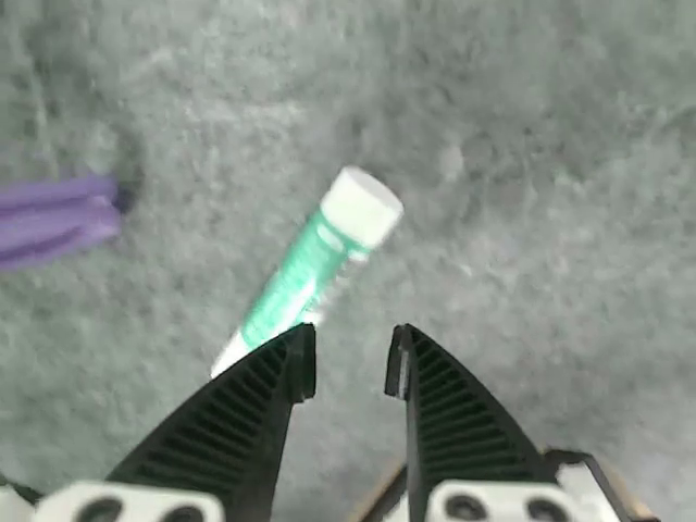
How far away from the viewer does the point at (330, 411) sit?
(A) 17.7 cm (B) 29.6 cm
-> A
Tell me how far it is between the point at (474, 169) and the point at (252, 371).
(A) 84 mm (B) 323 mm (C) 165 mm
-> A
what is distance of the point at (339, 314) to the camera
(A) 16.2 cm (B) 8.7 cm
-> A
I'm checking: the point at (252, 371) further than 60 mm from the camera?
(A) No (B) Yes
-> B
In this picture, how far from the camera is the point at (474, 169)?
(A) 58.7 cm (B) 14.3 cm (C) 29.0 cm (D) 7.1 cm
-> B
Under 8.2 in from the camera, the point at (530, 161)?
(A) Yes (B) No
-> A
